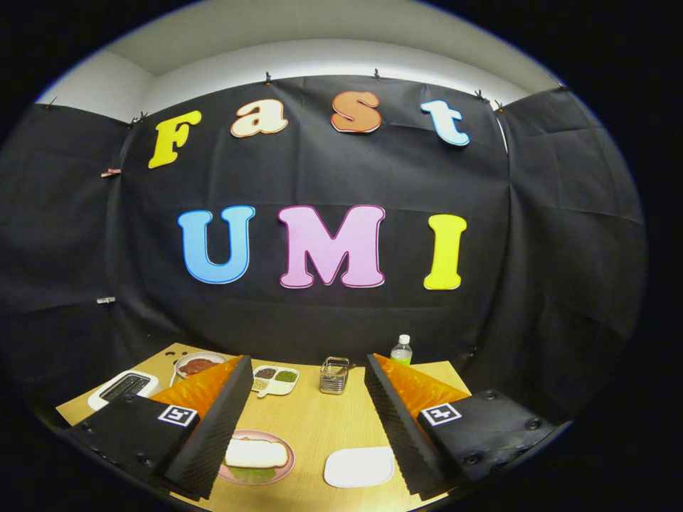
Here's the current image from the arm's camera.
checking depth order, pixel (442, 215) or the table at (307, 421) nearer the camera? The table at (307, 421) is closer to the camera.
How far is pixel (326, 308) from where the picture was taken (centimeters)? Estimated at 83.8 cm.
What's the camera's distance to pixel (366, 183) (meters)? Around 0.834 m.
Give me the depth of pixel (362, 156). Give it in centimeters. 83.0 cm.
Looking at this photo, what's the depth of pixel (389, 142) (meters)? Maybe 0.834 m.
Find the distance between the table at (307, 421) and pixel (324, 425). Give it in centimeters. ~4.9 cm
